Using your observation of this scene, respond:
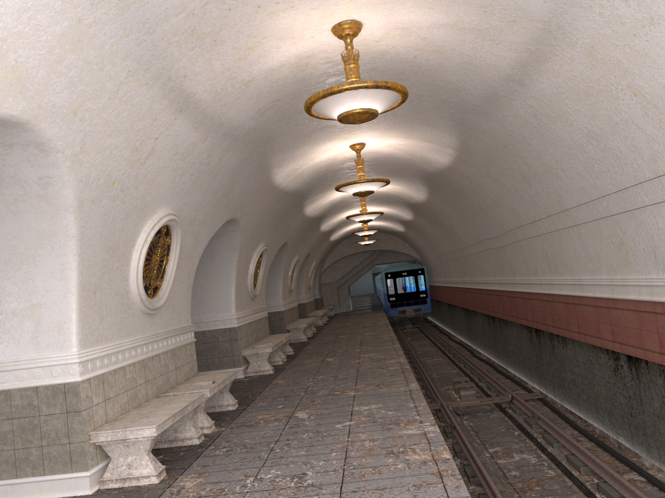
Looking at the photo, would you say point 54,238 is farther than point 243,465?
No

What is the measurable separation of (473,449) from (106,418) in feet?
16.2

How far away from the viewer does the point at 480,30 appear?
17.7ft

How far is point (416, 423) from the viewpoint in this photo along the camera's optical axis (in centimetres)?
603

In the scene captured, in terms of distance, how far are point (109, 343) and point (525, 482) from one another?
5.17 m

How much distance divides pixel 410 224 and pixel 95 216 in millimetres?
17548

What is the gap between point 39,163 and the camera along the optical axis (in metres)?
4.38

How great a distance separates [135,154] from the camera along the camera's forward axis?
536 cm

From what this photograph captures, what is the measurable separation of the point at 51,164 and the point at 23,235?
885 mm

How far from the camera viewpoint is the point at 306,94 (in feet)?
23.5

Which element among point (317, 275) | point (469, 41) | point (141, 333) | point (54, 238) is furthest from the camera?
point (317, 275)

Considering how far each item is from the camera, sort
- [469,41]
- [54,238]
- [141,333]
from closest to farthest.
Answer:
[54,238], [469,41], [141,333]

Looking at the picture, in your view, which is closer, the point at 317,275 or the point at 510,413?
the point at 510,413

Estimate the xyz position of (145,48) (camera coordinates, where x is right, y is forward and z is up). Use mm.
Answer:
(-1415, 4364, 1518)

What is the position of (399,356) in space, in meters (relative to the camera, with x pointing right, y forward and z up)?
(1.31, 11.33, -2.11)

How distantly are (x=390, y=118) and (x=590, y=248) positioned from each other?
3443mm

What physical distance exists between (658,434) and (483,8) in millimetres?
5113

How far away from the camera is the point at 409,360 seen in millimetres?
17549

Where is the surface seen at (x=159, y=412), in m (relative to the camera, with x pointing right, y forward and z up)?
(-1.71, 5.69, -1.61)

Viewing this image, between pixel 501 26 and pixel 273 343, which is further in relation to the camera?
pixel 273 343

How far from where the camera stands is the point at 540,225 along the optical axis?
9.15 metres

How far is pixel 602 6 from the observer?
4.26m

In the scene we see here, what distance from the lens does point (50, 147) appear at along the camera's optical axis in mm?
4201
